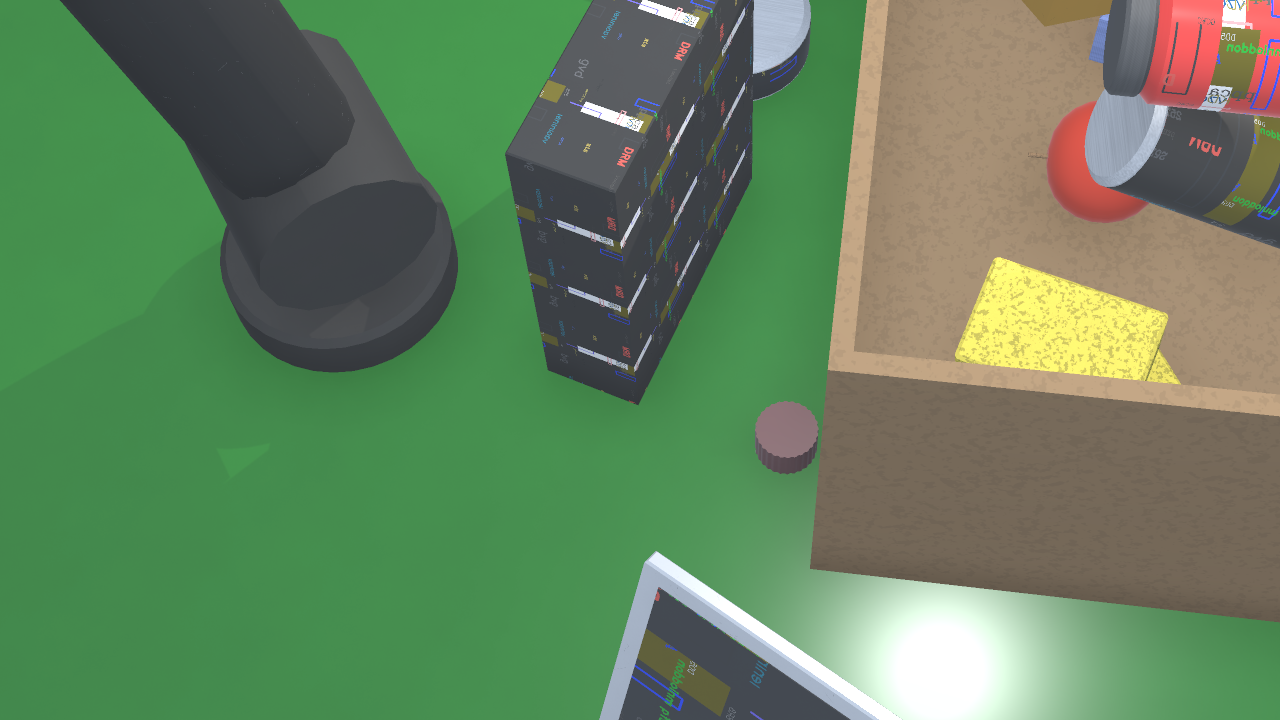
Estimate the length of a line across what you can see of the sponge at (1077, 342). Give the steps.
Actual span: about 9.0 cm
Edges: (973, 308), (1151, 367)
Span in pixels = sqrt((1151 - 973)^2 + (367 - 308)^2) = 188 px
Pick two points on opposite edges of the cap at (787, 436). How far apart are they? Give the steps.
Actual span: about 3.7 cm
Edges: (787, 401), (787, 473)
Span in pixels = 473 - 401 = 72 px
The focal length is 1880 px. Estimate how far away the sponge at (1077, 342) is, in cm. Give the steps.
Distance from the camera = focal length * actual span / span in pixels = 1880 * 9.0 / 188 = 90.0 cm
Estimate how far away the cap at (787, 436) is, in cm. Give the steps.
Distance from the camera = focal length * actual span / span in pixels = 1880 * 3.7 / 72 = 96.6 cm
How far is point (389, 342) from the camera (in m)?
1.00
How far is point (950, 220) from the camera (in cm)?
103.8
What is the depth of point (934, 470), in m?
0.83
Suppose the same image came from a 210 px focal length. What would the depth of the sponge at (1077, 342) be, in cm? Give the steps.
Distance from the camera = focal length * actual span / span in pixels = 210 * 9.0 / 188 = 10.1 cm
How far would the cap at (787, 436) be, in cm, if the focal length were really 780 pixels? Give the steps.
Distance from the camera = focal length * actual span / span in pixels = 780 * 3.7 / 72 = 40.1 cm
